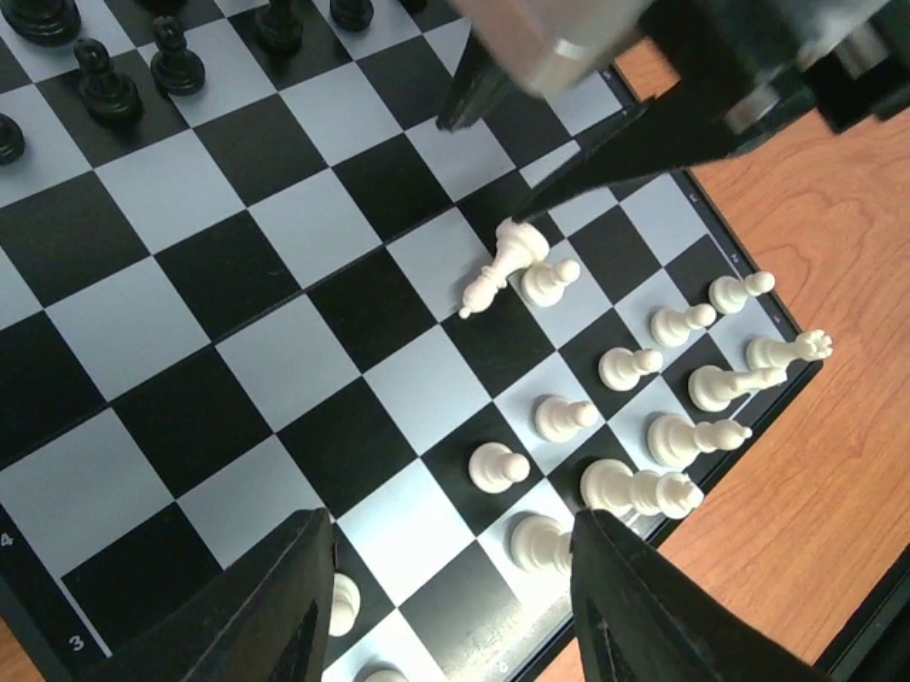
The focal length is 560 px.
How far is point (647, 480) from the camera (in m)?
0.16
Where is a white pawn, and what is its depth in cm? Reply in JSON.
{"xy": [498, 468], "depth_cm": 16.6}
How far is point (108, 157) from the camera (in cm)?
16.7
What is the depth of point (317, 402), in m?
0.17
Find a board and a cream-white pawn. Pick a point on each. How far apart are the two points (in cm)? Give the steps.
Board: at (238, 348), depth ≈ 16.6 cm
Cream-white pawn: at (522, 247), depth ≈ 18.5 cm
Difference in the image plane ≈ 9.4 cm
Depth difference = 18.5 − 16.6 = 1.9 cm
Distance = √(difference in the image plane² + depth difference²) = √(9.4² + 1.9²) = 9.6 cm
